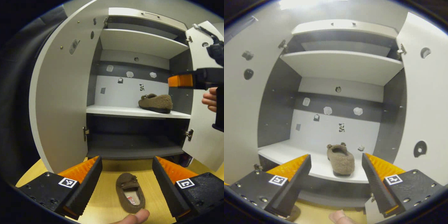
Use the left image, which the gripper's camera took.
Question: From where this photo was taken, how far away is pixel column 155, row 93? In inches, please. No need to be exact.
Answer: Close to 24 in.

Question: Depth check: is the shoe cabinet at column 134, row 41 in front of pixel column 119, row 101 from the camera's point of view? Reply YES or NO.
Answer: YES.

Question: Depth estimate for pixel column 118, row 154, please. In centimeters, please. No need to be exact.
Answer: Close to 37 cm.

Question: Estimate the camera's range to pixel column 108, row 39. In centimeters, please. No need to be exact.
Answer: The camera is 43 cm from pixel column 108, row 39.

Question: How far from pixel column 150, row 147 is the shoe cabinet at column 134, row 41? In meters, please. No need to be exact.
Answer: Estimated: 0.63 m.

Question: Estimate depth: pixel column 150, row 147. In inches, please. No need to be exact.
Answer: 17 in, roughly.

